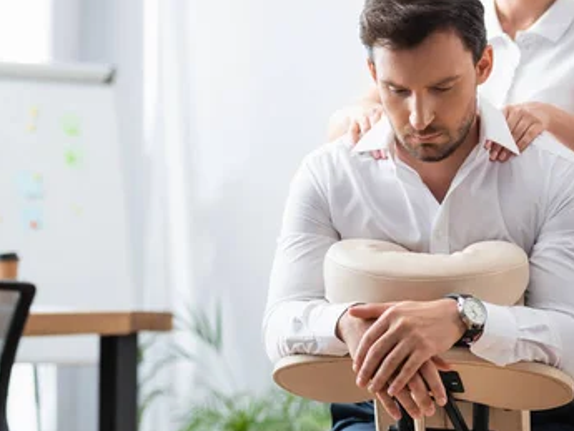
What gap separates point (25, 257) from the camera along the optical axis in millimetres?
4243

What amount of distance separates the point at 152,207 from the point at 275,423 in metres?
1.01

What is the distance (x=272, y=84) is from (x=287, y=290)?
8.97 ft

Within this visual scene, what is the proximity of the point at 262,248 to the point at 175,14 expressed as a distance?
89cm

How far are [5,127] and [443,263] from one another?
9.28 feet

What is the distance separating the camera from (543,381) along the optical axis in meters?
1.69

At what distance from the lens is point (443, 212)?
6.11 feet

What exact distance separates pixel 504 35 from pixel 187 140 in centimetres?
244

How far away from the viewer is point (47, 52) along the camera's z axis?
4.66 meters

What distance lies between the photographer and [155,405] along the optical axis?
4708mm

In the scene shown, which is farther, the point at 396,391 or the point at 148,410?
the point at 148,410

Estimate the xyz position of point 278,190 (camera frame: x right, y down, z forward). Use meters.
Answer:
(-0.03, -0.09, 4.56)

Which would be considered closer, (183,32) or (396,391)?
(396,391)

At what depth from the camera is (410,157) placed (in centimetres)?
192

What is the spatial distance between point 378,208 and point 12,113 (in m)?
2.61

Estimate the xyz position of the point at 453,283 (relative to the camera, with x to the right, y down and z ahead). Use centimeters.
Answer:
(21, 9, 167)

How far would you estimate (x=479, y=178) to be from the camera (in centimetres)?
189

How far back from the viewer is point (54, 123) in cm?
437

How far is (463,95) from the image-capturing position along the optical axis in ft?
5.96

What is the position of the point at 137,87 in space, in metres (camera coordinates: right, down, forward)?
(-0.54, -0.46, 4.79)

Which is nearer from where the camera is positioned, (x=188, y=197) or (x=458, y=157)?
(x=458, y=157)
